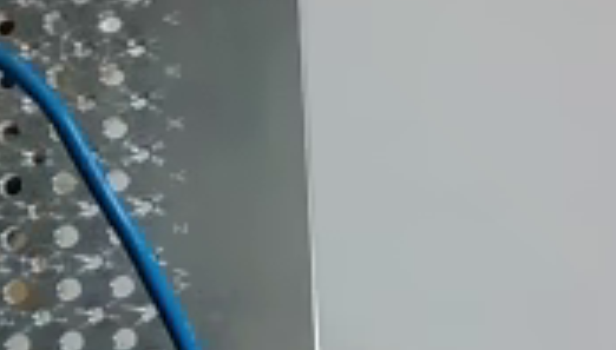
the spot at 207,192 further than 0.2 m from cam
Yes.
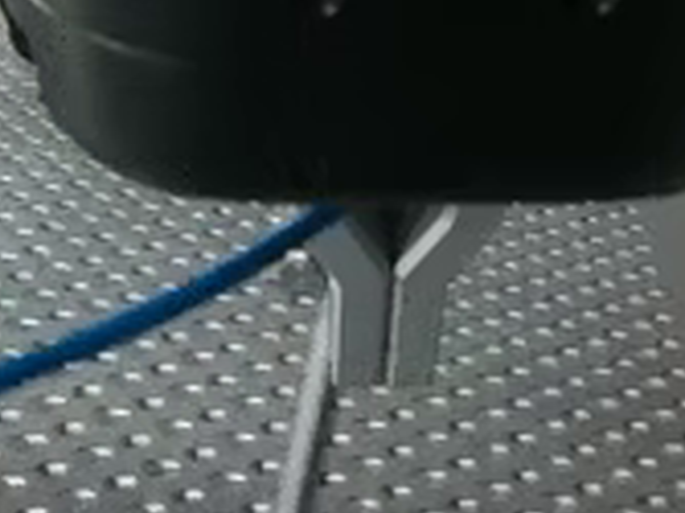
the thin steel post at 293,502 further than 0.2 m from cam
Yes.
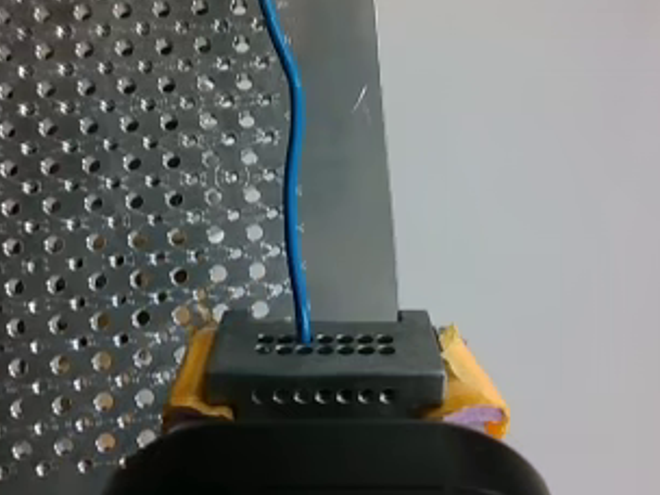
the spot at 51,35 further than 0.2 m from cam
Yes.
